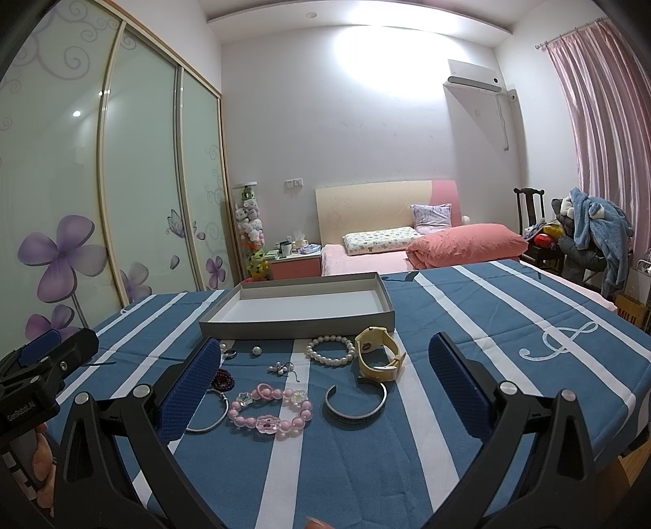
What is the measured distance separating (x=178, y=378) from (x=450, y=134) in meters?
2.94

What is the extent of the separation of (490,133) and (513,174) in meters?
0.57

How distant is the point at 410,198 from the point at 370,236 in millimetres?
606

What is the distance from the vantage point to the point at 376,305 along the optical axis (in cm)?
46.3

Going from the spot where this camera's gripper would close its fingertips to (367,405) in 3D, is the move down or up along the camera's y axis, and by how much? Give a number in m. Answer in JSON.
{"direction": "down", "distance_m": 0.112}

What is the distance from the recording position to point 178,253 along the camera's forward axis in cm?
147.2

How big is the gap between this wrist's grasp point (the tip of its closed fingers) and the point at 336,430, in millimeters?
144

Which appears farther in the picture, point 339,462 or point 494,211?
point 494,211

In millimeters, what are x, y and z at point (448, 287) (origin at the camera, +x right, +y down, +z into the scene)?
(268, 51, 498)

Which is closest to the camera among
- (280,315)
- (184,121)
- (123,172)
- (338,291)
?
(280,315)

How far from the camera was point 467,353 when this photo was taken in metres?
0.28

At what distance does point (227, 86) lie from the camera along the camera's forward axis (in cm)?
208.8

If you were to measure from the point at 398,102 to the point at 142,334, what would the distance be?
2.78 meters

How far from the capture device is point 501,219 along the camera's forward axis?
7.910 ft

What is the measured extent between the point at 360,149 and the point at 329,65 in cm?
104.6

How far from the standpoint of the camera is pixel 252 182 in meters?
2.21

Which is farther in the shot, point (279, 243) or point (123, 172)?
point (279, 243)

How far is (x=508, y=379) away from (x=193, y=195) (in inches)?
79.86

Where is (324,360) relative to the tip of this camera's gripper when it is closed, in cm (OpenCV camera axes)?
(-0.2, 8.9, 18.3)

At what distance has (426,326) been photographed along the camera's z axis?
36.3 centimetres

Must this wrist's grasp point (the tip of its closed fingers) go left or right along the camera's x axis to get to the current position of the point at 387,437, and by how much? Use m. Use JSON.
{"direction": "right", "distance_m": 0.056}

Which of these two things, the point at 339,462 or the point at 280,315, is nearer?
the point at 339,462

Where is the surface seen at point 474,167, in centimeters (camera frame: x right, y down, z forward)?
(166.6, -107.6, 229.0)

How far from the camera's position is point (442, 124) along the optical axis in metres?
2.19

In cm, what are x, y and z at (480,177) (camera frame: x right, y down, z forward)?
(175.1, -97.7, 231.2)

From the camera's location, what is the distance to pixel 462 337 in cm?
31.4

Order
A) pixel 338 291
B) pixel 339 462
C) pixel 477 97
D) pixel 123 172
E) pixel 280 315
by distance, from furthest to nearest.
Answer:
pixel 477 97 > pixel 123 172 > pixel 338 291 > pixel 280 315 > pixel 339 462
